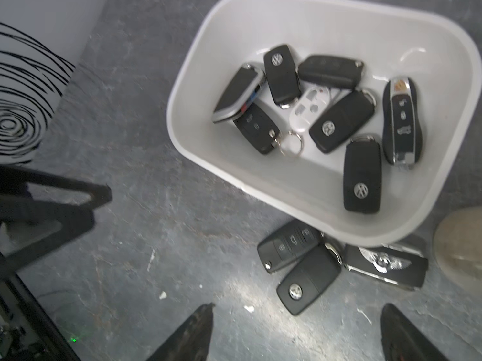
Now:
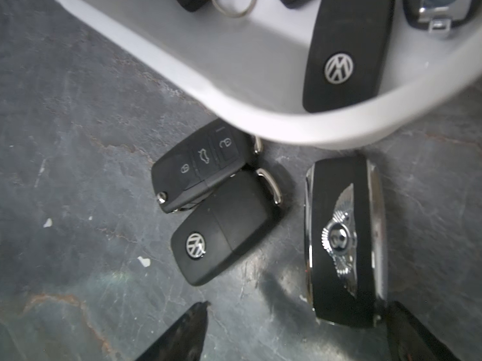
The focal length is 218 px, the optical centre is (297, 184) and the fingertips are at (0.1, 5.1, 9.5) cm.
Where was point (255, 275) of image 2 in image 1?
[328, 304]
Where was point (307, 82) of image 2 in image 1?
[345, 196]
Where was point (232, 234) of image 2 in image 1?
[317, 282]
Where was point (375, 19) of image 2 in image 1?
[374, 167]
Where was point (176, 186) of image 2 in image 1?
[277, 257]
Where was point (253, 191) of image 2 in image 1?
[326, 257]
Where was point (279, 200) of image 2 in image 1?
[340, 261]
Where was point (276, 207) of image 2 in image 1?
[339, 265]
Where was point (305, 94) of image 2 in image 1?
[345, 202]
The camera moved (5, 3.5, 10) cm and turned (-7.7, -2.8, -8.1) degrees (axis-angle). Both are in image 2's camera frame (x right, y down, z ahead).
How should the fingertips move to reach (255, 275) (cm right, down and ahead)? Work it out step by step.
In image 1: (328, 304)
Lens distortion: small
Without the rotation = (328, 304) rotated by (7.7, 2.8, 8.1) degrees = (322, 273)
Shift in x = 322 - 255 = 67 px
Pixels from centre = 322 - 297 = 25 px
Depth = (focal length * move right - pixels from centre * move ahead) / shift = (218 * 5 - 25 * 10) / 67 = (1090 - 250) / 67 = 840 / 67 = 12.5 cm
Right of the camera: about -2.4 cm
Down from the camera: about 4.9 cm
From the fingertips = (right, down, depth) - fingertips = (-2.4, 4.9, 12.5) - (0.1, 5.1, 9.5) = (-2.5, -0.2, 3.0) cm
Between the fingers? no
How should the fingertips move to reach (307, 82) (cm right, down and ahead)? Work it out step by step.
In image 1: (345, 196)
Lens distortion: small, but non-square pixels can throw off triangulation
Estimated depth: about 10.0 cm
Right of the camera: about 0.5 cm
Down from the camera: about -4.4 cm
From the fingertips = (right, down, depth) - fingertips = (0.5, -4.4, 10.0) - (0.1, 5.1, 9.5) = (0.4, -9.5, 0.5) cm
Between the fingers? no
